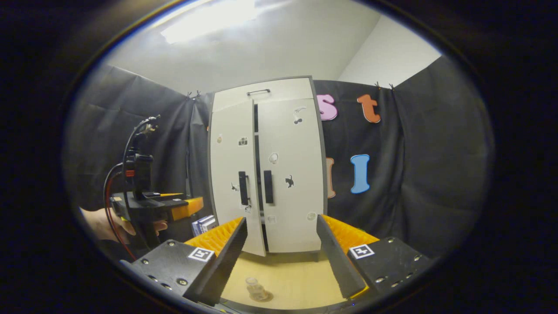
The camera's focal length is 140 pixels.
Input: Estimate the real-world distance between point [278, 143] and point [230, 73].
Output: 90.7 inches.
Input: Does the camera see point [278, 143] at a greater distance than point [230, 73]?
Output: No.
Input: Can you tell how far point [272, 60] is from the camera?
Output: 68.7 inches.
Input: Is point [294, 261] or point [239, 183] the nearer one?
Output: Point [239, 183].
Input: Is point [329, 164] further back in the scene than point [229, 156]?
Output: Yes.
